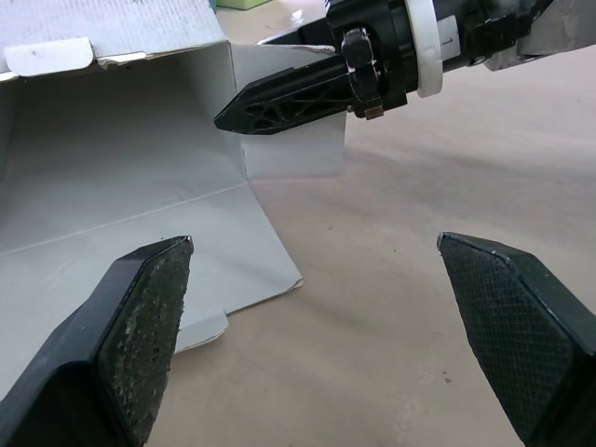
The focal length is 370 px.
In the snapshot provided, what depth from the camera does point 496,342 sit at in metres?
0.075

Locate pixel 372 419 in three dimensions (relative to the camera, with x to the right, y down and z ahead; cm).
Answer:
(2.7, 7.1, 13.0)

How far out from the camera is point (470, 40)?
16.8 cm

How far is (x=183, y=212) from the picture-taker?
0.218 meters

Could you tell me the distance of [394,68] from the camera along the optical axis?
0.171 m

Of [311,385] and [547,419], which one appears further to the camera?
[311,385]

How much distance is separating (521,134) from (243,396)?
0.896ft

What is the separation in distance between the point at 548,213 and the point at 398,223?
3.51 inches

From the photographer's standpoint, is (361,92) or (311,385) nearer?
(311,385)

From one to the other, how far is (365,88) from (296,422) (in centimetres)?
14.6

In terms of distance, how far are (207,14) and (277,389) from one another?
0.584 ft

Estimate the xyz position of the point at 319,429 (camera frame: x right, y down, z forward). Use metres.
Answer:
(0.008, 0.073, 0.128)

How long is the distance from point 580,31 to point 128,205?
0.249 m

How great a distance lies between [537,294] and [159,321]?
0.073 m

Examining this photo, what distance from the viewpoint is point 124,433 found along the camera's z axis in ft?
0.199

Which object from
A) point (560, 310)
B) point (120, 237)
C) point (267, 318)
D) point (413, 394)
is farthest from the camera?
point (120, 237)

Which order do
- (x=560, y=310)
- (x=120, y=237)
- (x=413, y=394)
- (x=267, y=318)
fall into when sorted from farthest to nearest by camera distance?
1. (x=120, y=237)
2. (x=267, y=318)
3. (x=413, y=394)
4. (x=560, y=310)

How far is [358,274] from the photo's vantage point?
0.182 m

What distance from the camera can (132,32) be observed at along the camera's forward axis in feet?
0.531

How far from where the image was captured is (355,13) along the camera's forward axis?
0.536ft

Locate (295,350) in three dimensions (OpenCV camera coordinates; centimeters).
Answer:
(-0.1, 5.3, 15.2)

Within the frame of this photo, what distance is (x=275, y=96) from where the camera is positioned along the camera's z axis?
0.178 m

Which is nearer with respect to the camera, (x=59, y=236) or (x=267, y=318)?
(x=267, y=318)
